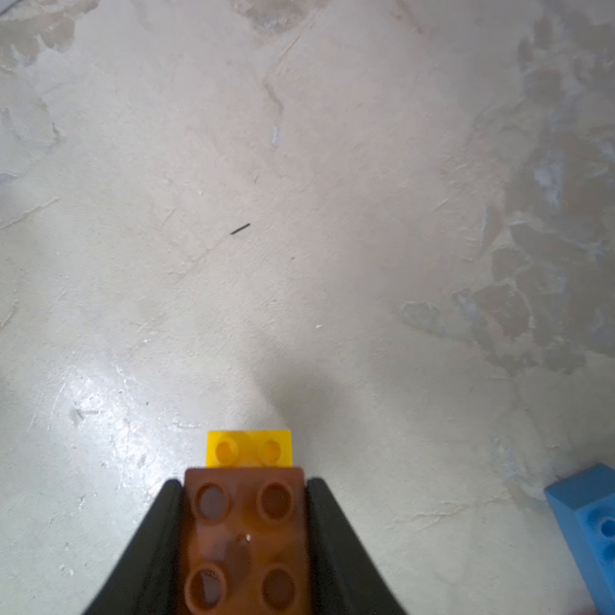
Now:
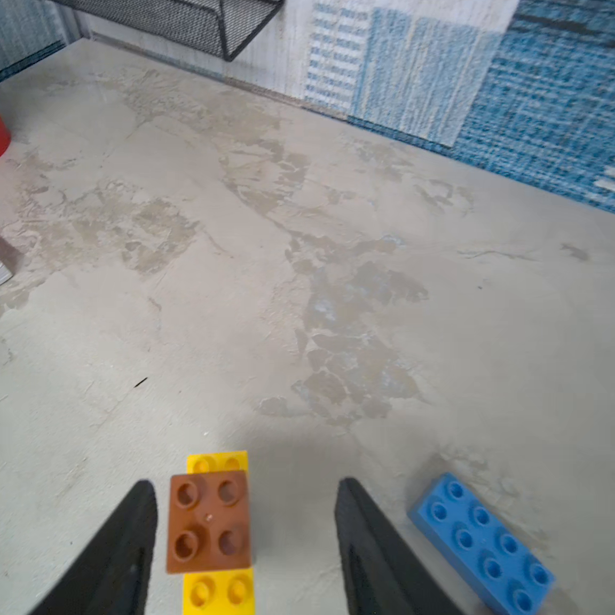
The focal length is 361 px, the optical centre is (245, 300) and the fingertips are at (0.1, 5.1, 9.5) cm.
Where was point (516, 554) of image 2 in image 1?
out of view
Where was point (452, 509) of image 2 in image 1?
out of view
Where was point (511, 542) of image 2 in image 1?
out of view
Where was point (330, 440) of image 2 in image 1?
[482, 381]
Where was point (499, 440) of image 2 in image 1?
out of view
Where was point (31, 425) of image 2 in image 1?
[93, 251]
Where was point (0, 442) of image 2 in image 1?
[56, 263]
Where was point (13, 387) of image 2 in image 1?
[64, 188]
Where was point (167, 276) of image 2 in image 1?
[301, 45]
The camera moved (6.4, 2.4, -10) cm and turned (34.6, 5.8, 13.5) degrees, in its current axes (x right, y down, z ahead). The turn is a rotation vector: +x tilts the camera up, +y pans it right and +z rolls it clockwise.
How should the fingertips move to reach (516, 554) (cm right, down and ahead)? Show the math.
Same point in image 1: out of view, so can't triangulate
Estimated depth ≈ 19.3 cm
Right of the camera ≈ 14.5 cm
Down from the camera ≈ 12.7 cm
Offset = (right, down, depth) − fingertips = (14.5, 12.7, 19.3) − (0.1, 5.1, 9.5) = (14.4, 7.6, 9.8) cm
Is that point where the fingertips would close? no
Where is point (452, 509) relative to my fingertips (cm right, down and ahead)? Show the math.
Same point in image 1: out of view, so can't triangulate
Estimated depth ≈ 20.9 cm
Right of the camera ≈ 12.0 cm
Down from the camera ≈ 11.3 cm
Offset = (right, down, depth) − fingertips = (12.0, 11.3, 20.9) − (0.1, 5.1, 9.5) = (11.9, 6.2, 11.4) cm
Is that point where the fingertips would close? no
